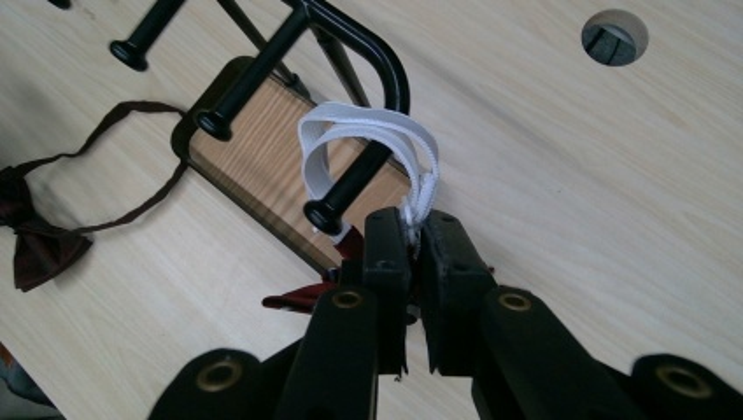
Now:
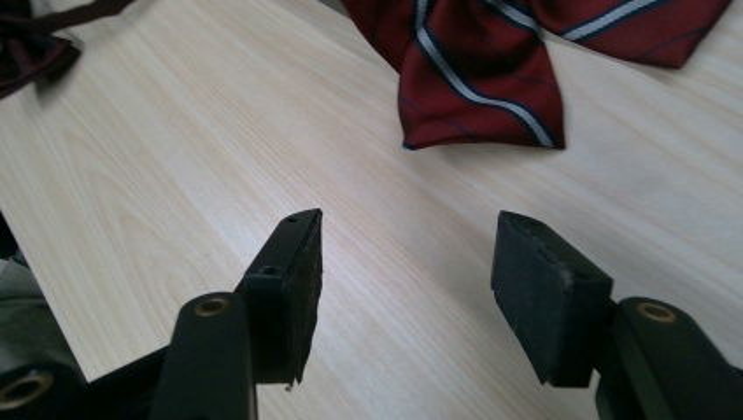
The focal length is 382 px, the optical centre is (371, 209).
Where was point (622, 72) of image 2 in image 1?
hidden
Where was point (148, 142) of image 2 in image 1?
[169, 329]
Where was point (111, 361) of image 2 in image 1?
out of view
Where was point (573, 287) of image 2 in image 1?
on the gripper
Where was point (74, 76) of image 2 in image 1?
[89, 262]
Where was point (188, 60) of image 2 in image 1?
[196, 268]
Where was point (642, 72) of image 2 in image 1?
hidden
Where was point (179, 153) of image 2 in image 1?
[198, 340]
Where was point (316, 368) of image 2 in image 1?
out of view
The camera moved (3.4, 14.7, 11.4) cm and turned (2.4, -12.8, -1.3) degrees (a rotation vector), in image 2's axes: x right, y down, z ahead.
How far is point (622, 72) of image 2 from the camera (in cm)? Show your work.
Match in image 1: hidden, so can't triangulate
Depth ≈ 13.9 cm
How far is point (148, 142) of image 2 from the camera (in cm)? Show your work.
Match in image 1: (169, 329)
Lens distortion: small
Corrected for the turn = (169, 329) rotated by (-2.4, 12.8, 1.3) degrees = (264, 332)
Shift in y = 332 − 142 = 190 px
Pixels from centre = 332 − 209 = 123 px
Depth = (focal length × move down − pixels from centre × move ahead) / shift = (382 × 14.7 − 123 × 11.4) / 190 = (5615.4 − 1402.2) / 190 = 4213.2 / 190 = 22.2 cm
